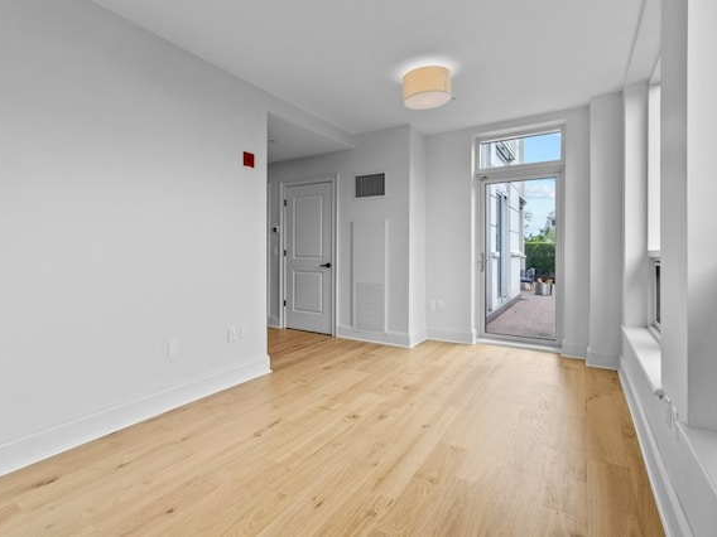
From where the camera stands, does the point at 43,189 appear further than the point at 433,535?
Yes

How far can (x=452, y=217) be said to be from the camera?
4758mm

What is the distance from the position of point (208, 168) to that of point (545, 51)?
2.70 m

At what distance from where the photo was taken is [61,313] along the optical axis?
209cm

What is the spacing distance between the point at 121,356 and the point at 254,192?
1672 mm

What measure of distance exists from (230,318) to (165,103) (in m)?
1.67

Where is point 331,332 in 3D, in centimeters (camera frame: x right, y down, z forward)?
(-37, 85, 507)

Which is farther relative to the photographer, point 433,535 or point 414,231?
point 414,231

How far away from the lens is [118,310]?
2358mm

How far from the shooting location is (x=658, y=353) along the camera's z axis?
8.54 feet

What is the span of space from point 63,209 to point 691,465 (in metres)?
3.03

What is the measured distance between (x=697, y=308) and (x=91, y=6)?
3328 millimetres

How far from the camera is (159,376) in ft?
8.53

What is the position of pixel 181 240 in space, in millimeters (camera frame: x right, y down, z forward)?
(-1295, -207, 2732)

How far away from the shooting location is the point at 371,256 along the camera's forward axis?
4.76 meters

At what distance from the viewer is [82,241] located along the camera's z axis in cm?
217

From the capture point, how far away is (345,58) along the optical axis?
296cm

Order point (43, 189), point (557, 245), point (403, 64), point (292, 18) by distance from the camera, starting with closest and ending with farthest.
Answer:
point (43, 189), point (292, 18), point (403, 64), point (557, 245)

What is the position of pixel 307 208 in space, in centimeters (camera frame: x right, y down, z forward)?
(-72, -83, 526)

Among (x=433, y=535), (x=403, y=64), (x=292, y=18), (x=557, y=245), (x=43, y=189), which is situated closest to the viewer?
(x=433, y=535)

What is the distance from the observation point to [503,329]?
482 cm

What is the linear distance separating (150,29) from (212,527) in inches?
116

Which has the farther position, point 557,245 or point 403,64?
point 557,245
